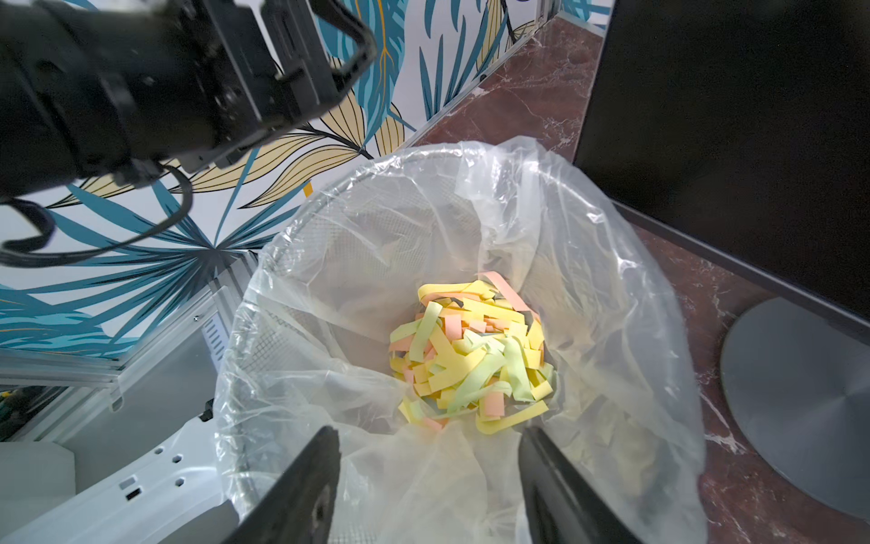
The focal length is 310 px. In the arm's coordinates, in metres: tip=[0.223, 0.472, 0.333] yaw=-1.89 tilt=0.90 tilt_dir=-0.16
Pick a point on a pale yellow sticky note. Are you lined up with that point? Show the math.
Pale yellow sticky note: at (487, 427)
Going straight down, the gripper lands at: (475, 422)
Offset right in the picture ≈ 0.011 m
Offset up in the picture ≈ -0.005 m
Picture right, in the arm's axes = (cos(yaw), sin(yaw)) = (cos(-1.89), sin(-1.89)) = (-0.314, -0.949)
Picture up, in the arm's axes = (-sin(yaw), cos(yaw)) = (0.949, -0.314)
Move = offset right · picture right + offset up · picture up = 0.011 · (-0.314, -0.949) + (-0.005) · (0.949, -0.314) = (-0.008, -0.009) m
Goal = tip + move = (0.223, 0.472) + (-0.008, -0.009) = (0.215, 0.463) m
Distance to move = √((-0.008)² + (-0.009)²) = 0.012 m
Lined up (within 0.02 m)? 0.012 < 0.02, so yes
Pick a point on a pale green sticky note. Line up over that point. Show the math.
Pale green sticky note: at (433, 308)
Going straight down, the gripper lands at: (475, 422)
Offset right in the picture ≈ -0.045 m
Offset up in the picture ≈ 0.114 m
Picture right, in the arm's axes = (cos(yaw), sin(yaw)) = (cos(-1.89), sin(-1.89)) = (-0.314, -0.949)
Picture up, in the arm's axes = (-sin(yaw), cos(yaw)) = (0.949, -0.314)
Move = offset right · picture right + offset up · picture up = -0.045 · (-0.314, -0.949) + 0.114 · (0.949, -0.314) = (0.122, 0.007) m
Goal = tip + move = (0.223, 0.472) + (0.122, 0.007) = (0.345, 0.479) m
Distance to move = √(0.122² + 0.007²) = 0.122 m
Lined up to begin with (within 0.02 m)? 0.122 ≥ 0.02, so no
